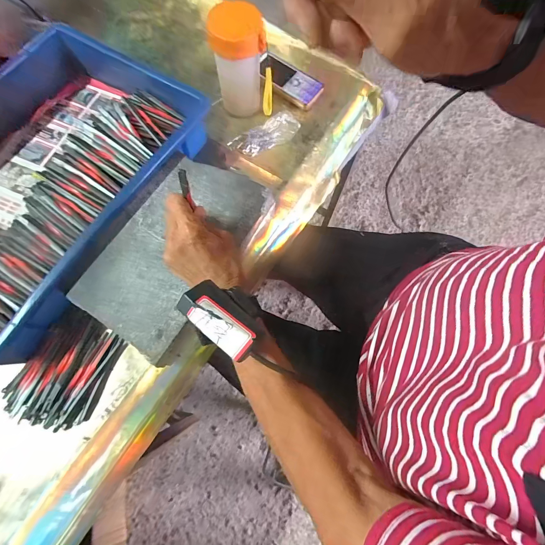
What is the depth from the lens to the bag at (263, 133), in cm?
48.0
